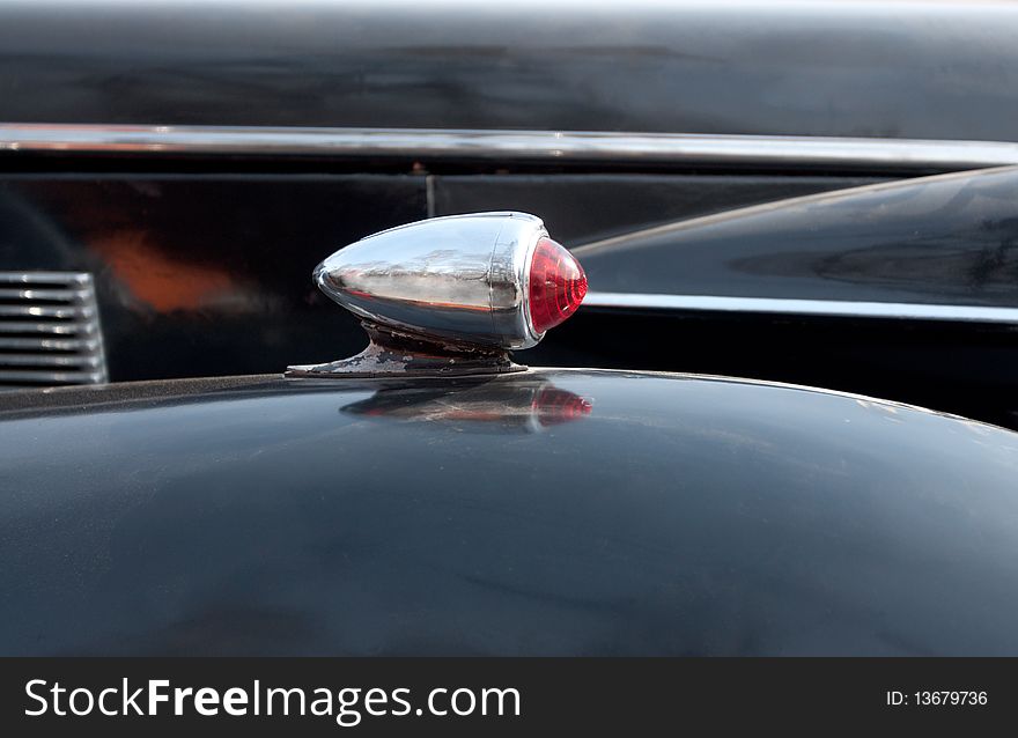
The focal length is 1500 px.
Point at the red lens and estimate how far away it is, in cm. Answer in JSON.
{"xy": [554, 285], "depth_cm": 80.7}
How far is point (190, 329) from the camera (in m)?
1.174
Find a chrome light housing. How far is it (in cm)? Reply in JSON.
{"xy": [450, 293], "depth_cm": 79.5}
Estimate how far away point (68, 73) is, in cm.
113.1
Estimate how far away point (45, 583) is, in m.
0.630
